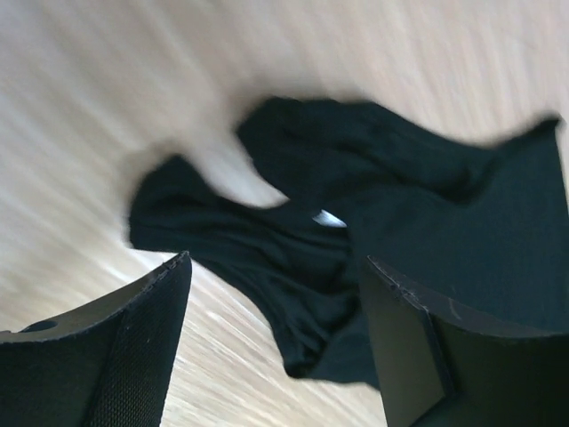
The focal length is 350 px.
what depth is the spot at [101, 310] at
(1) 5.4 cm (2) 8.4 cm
2

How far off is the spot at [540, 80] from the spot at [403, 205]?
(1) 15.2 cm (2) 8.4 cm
1

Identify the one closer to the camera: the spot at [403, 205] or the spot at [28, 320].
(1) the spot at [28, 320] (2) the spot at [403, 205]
1

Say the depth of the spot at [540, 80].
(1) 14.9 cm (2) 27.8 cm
2

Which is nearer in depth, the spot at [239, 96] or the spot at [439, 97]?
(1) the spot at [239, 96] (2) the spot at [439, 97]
1

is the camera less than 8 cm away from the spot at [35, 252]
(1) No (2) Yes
1

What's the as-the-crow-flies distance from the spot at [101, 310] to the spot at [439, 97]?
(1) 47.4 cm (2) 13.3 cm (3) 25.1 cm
3

